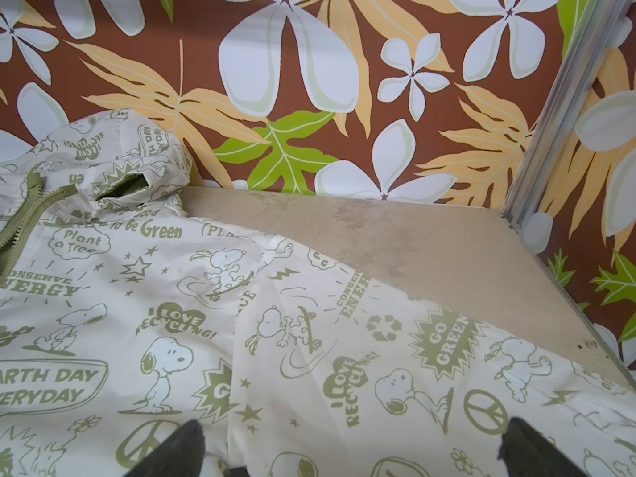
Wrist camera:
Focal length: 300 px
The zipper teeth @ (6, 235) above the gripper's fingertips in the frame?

Yes.

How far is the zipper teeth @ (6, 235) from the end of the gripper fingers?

0.381 metres.

